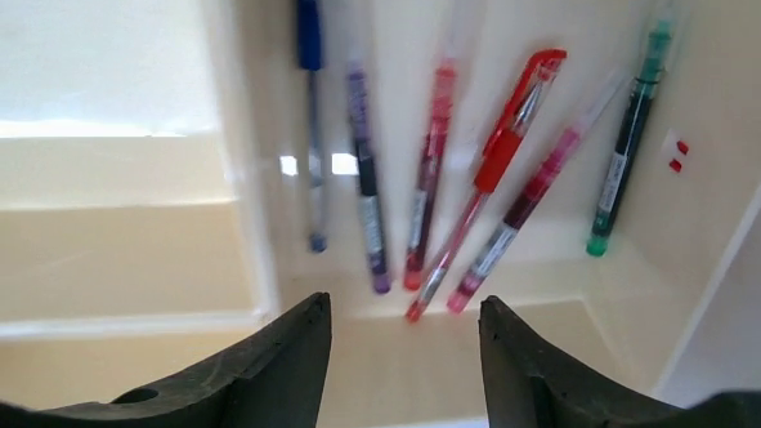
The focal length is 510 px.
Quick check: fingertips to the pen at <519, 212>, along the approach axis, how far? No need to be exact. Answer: 8 centimeters
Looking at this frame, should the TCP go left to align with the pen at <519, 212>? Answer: no
